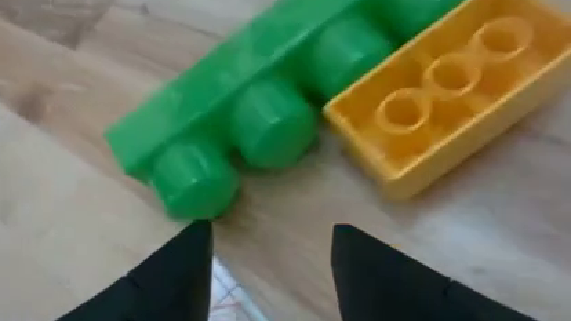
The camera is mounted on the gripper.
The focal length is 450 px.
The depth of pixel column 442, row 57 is 5.2in.
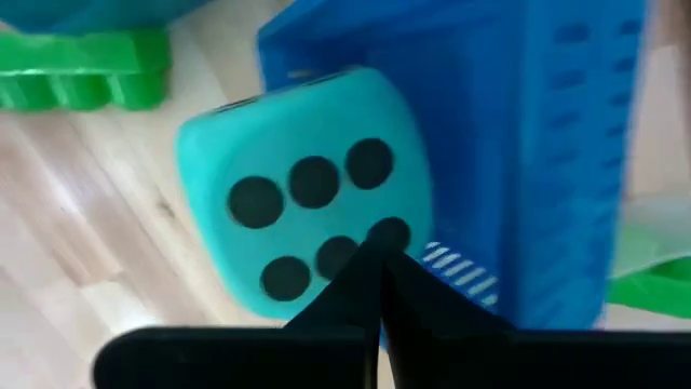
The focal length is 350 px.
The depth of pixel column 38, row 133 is 8.5in.
